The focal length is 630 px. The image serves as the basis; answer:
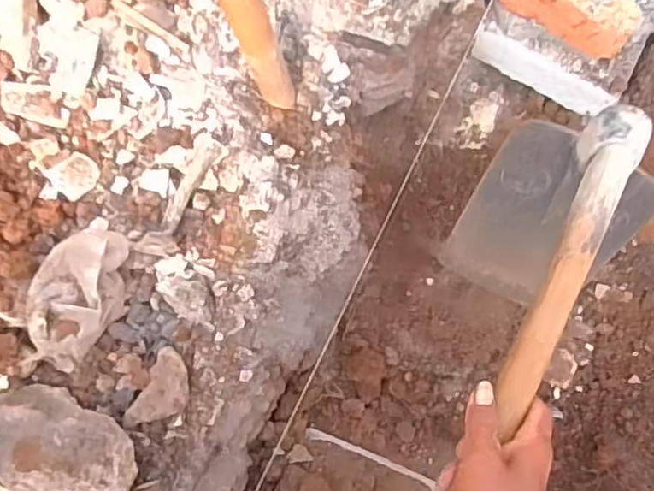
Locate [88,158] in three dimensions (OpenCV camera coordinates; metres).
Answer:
(-0.219, -0.077, 0.670)

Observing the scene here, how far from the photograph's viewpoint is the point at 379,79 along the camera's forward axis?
746 mm

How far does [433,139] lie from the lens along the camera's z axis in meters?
0.930

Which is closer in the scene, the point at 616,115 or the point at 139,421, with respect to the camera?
the point at 616,115

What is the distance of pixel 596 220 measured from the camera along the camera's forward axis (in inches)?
20.45

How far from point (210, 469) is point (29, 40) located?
43.2cm

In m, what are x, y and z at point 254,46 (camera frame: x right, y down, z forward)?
(-0.055, -0.165, 0.583)

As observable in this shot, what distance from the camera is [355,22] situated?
0.697 m

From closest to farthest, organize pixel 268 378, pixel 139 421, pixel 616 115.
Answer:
pixel 616 115, pixel 139 421, pixel 268 378

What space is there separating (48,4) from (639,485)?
0.849m

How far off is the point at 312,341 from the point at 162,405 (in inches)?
7.36

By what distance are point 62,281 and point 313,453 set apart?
0.318m

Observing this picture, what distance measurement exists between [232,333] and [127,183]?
176 millimetres

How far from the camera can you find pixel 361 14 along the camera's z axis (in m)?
0.695

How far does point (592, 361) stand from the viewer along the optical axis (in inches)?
34.45

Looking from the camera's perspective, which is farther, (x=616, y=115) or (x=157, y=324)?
(x=157, y=324)

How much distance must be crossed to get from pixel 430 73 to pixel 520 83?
15.5cm

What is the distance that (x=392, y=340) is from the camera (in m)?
0.804

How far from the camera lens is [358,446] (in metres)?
0.776

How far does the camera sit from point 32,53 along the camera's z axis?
655 mm

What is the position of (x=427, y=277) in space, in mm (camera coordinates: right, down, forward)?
(152, 49, 918)

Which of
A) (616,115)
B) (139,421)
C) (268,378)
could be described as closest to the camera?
(616,115)
